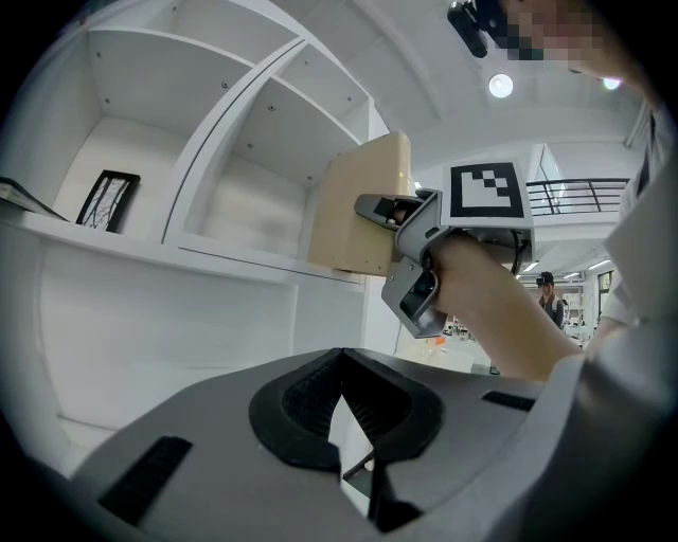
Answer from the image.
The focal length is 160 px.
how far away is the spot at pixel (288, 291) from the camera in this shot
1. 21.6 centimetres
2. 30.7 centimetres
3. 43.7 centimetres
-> 3
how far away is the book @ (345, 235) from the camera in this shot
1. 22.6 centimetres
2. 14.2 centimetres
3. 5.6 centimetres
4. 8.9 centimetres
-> 1
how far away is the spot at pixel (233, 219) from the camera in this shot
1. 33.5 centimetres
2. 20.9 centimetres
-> 1
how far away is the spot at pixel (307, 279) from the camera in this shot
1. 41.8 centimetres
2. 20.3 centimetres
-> 2
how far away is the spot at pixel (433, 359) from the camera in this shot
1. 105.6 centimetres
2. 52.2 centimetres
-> 1
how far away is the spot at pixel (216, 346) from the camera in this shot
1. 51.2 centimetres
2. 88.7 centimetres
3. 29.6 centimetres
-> 3
